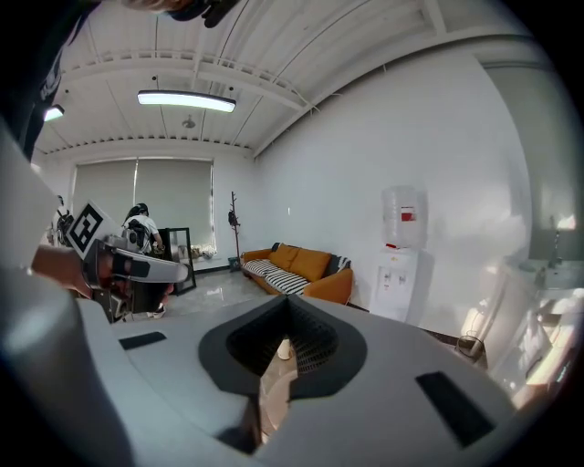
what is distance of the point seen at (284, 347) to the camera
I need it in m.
0.50 m
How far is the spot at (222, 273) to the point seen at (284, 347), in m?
2.76 m
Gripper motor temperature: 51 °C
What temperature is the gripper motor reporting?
51 °C.
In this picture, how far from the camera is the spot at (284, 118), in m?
2.03 m
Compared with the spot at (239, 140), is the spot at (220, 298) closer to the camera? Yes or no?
yes
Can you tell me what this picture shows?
It's a wide-angle view past a grey gripper into a white-walled room with an orange sofa, a water dispenser and a person standing near a window with its blinds down.
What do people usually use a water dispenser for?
Getting drinking water.
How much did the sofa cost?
The photo can't tell me that.
